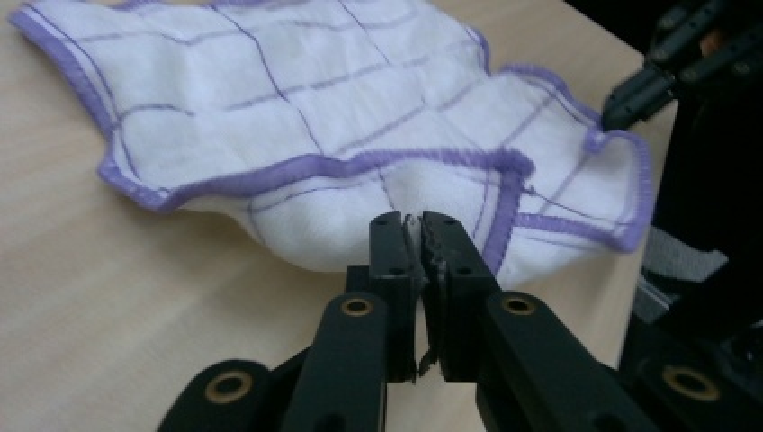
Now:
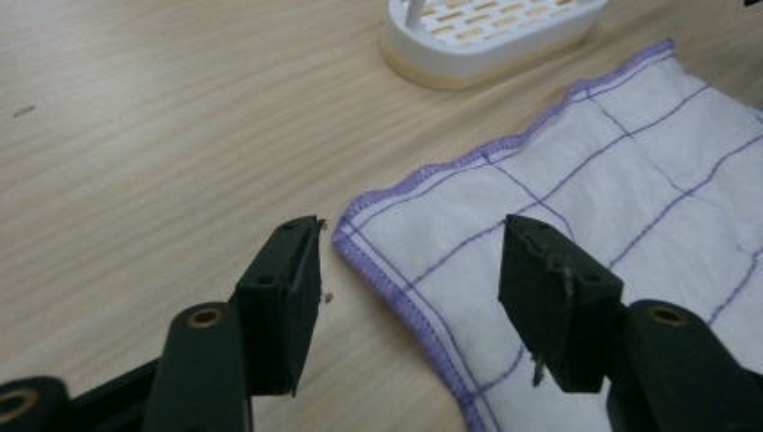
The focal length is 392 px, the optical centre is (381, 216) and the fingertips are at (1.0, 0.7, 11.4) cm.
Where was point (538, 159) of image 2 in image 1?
[260, 11]
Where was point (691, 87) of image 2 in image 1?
[421, 5]
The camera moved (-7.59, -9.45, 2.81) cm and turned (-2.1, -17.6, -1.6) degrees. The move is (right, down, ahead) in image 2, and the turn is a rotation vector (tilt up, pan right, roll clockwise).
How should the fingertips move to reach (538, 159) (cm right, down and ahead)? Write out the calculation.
Match in image 1: (260, 11)
Lens distortion: small
Corrected for the turn = (260, 11) rotated by (2.1, 17.6, 1.6) degrees = (389, 0)
Disparity in y = 0 − 159 = -159 px
Pixels from centre = 0 − 216 = -216 px
Depth = (focal length × move down − pixels from centre × move ahead) ÷ disparity = (392 × (-9.45) − (-216) × 2.81) ÷ (-159) = (-3704.4 − (-606.96)) ÷ (-159) = -3097.44 ÷ (-159) = 19.5 cm
Right of the camera = (x − centre x) × depth ÷ focal length = (538 − 381) × 19.5 ÷ 392 = 7.8 cm
Down from the camera = (y − centre y) × depth ÷ focal length = (159 − 216) × 19.5 ÷ 392 = -2.8 cm
Offset = (right, down, depth) − fingertips = (7.8, -2.8, 19.5) − (1.0, 0.7, 11.4) = (6.8, -3.5, 8.1) cm
If I closed now, would that point be between the fingertips? no
